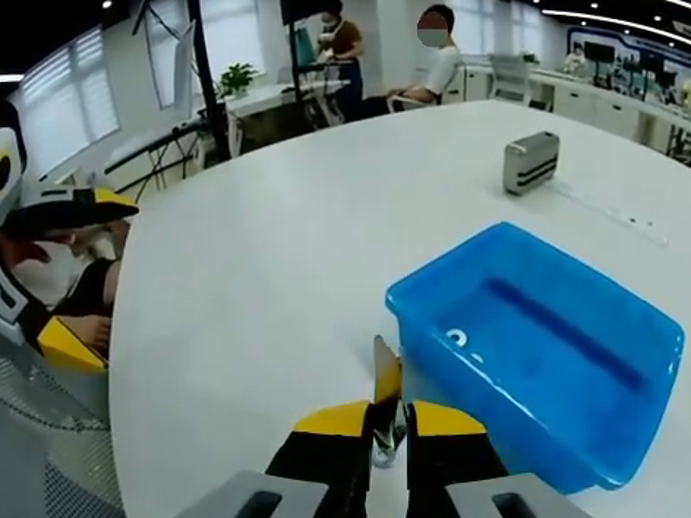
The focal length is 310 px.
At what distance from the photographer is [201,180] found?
579 millimetres

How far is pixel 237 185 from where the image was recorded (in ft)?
1.678

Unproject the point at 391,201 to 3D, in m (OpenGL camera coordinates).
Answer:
(0.056, 0.072, -0.376)

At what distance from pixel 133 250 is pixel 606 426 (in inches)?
22.21

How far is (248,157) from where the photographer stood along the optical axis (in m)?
0.645

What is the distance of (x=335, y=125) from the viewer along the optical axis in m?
2.261

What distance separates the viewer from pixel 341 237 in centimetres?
32.7

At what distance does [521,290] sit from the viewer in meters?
0.213

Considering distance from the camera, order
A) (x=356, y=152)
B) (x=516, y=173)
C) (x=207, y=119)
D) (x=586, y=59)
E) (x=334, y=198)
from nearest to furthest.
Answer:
(x=516, y=173)
(x=334, y=198)
(x=356, y=152)
(x=207, y=119)
(x=586, y=59)

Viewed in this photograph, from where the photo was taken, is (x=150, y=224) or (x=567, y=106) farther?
(x=567, y=106)

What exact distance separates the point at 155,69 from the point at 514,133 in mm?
4571

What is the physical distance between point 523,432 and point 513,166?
0.317 meters

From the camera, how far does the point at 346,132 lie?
2.225ft

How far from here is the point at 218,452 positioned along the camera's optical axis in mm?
159

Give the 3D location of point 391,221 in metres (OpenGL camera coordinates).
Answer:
(0.051, 0.041, -0.338)

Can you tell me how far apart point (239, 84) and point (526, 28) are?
5.488m

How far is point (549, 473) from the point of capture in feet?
0.344

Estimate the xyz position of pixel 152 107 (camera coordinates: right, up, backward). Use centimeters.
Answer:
(-277.9, 204.8, -333.5)

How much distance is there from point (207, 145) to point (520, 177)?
6.526ft

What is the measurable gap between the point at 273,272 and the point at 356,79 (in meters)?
2.432

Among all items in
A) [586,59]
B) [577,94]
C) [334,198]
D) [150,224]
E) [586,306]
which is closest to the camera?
[586,306]

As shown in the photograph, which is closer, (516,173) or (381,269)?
(381,269)

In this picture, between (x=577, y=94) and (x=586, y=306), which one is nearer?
(x=586, y=306)
